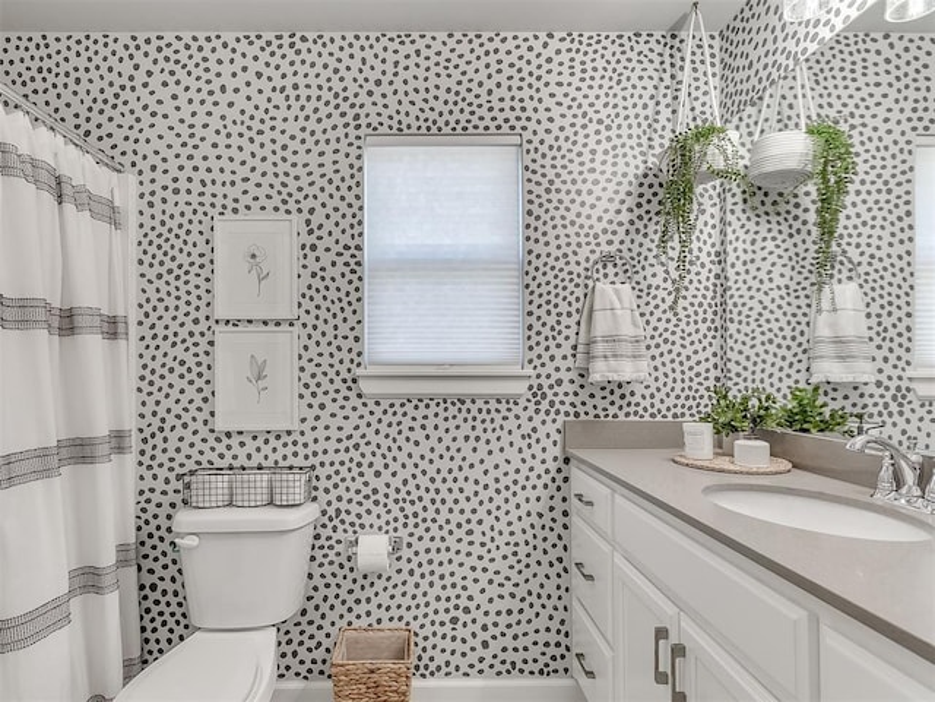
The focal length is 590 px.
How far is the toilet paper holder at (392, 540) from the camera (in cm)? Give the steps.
Edges: (344, 545), (403, 543)
Actual span ≈ 23.0 cm
Span in the image = sqrt((403 - 344)^2 + (545 - 543)^2) = 59 px
Distance = focal length * actual span / span in the image = 590 * 23.0 / 59 = 230.0 cm
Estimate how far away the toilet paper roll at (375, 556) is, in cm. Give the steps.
Edges: (373, 533), (373, 573)
Actual span ≈ 14.7 cm
Span in the image = 573 - 533 = 40 px
Distance = focal length * actual span / span in the image = 590 * 14.7 / 40 = 216.8 cm
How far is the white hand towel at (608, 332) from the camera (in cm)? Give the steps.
Edges: (612, 282), (612, 383)
Actual span ≈ 37.5 cm
Span in the image = 383 - 282 = 101 px
Distance = focal length * actual span / span in the image = 590 * 37.5 / 101 = 219.1 cm
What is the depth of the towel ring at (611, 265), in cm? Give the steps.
Edges: (590, 270), (631, 270)
Actual span ≈ 16.6 cm
Span in the image = 631 - 590 = 41 px
Distance = focal length * actual span / span in the image = 590 * 16.6 / 41 = 238.9 cm
